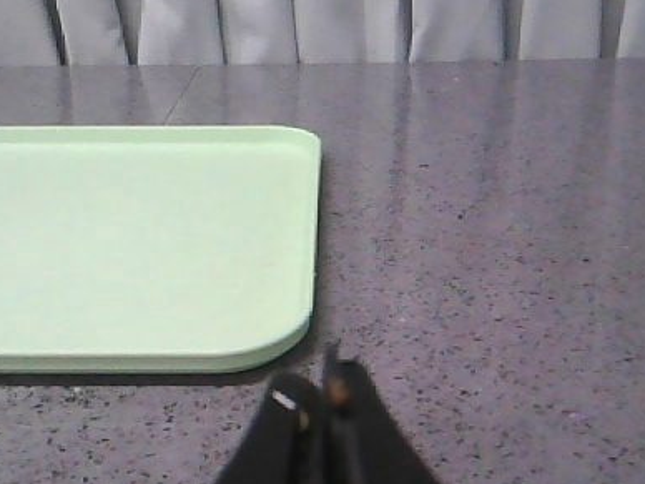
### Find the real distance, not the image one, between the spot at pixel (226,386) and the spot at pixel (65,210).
18.4 centimetres

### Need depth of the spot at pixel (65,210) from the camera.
42.7 centimetres

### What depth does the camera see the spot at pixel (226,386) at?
28.9 centimetres

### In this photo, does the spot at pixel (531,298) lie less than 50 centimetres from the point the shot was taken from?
yes

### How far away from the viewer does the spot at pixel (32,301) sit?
34.0 centimetres

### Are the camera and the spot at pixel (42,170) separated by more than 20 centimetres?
yes

